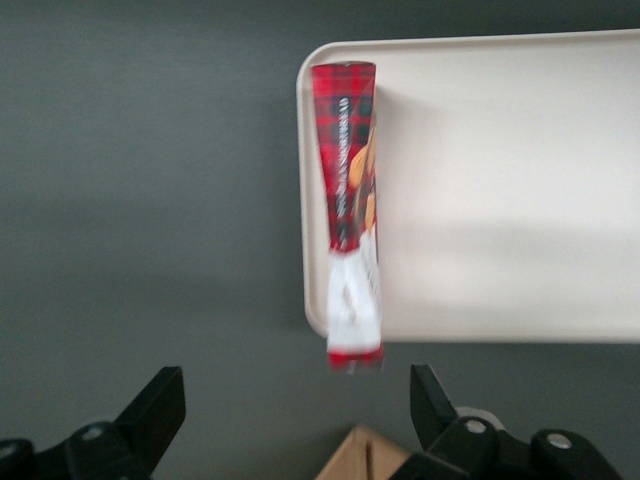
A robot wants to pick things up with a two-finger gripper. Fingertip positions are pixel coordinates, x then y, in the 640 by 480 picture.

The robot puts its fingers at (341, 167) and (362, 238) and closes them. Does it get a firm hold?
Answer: No

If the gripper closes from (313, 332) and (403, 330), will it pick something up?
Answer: No

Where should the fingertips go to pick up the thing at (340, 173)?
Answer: [[314, 221], [390, 218]]

